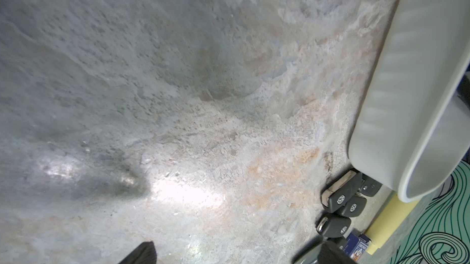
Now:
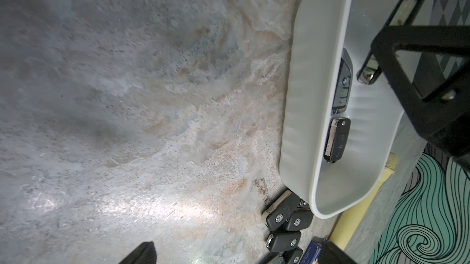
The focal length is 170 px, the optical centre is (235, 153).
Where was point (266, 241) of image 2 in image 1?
[318, 224]
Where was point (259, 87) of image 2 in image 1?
[359, 39]
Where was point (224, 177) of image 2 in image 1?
[301, 141]
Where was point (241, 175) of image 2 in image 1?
[316, 143]
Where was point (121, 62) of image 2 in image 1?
out of view
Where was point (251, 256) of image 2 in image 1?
[300, 238]
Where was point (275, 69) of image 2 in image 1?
[378, 19]
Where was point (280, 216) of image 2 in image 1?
[342, 197]
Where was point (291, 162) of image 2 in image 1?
[376, 134]
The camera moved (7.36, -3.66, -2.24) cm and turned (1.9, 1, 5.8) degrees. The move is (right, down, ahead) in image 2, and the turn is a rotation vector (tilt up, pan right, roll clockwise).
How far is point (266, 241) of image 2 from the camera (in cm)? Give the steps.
Match in image 1: (318, 224)
Lens distortion: small, but non-square pixels can throw off triangulation
Depth by eye ≈ 25.5 cm
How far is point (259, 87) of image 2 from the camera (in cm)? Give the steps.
Match in image 1: (359, 39)
Lens distortion: small, but non-square pixels can throw off triangulation
Depth by eye ≈ 18.1 cm
